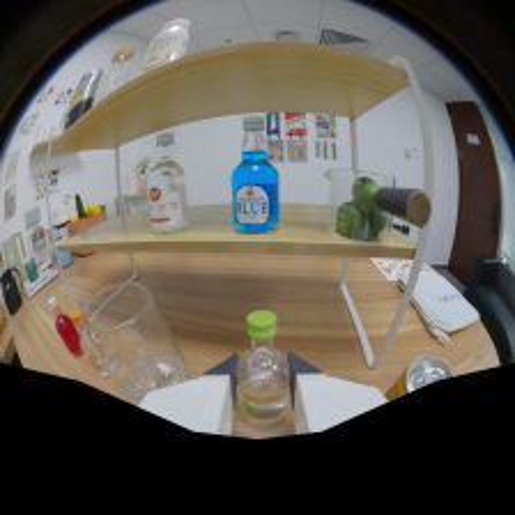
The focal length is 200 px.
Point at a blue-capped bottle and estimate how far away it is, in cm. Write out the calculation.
Position in the image: (254, 182)
Edges: (233, 175), (277, 175)
Apparent size = 277 - 233 = 44 px
Actual size ≈ 3.4 cm
Distance = focal length · actual size / apparent size = 200 · 3.4 / 44 = 15.5 cm
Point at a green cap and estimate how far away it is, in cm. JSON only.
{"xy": [260, 329], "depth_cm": 9.5}
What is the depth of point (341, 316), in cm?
29.5
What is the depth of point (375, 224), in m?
0.13
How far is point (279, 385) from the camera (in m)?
0.10
